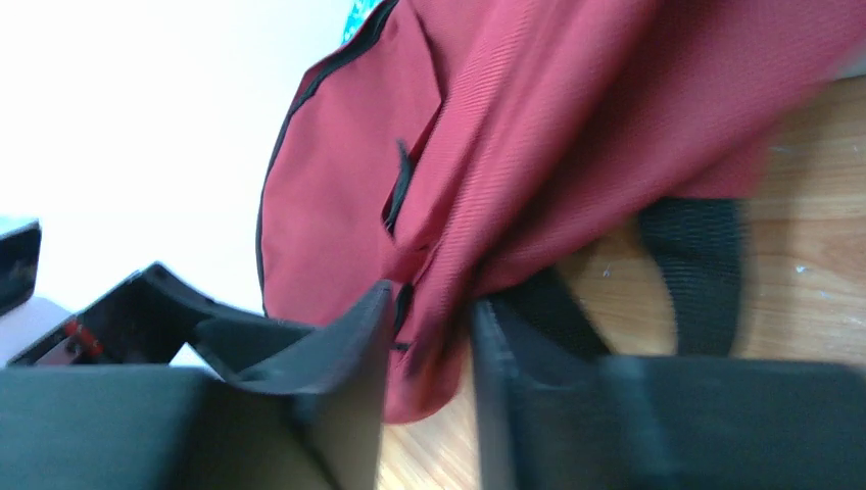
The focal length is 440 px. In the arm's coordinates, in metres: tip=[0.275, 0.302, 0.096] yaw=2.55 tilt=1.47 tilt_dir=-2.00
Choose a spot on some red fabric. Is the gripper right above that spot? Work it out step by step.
Red fabric: at (572, 107)
Going straight down, the gripper lands at: (595, 332)
Offset right in the image ≈ 0.073 m (measured parallel to the ground, though from here the point appears left of the landing spot)
Offset up in the image ≈ 0.025 m
Image right, in the arm's axes = (cos(yaw), sin(yaw)) = (cos(2.55), sin(2.55)) = (-0.830, 0.558)
Image up, in the arm's axes = (-sin(yaw), cos(yaw)) = (-0.558, -0.830)
Move = offset right · image right + offset up · image up = 0.073 · (-0.830, 0.558) + 0.025 · (-0.558, -0.830) = (-0.075, 0.020) m
Goal = tip + move = (0.275, 0.302) + (-0.075, 0.020) = (0.200, 0.322) m
Length of the move = √((-0.075)² + 0.020²) = 0.078 m
Lined up (within 0.02 m)? 0.078 ≥ 0.02, so no
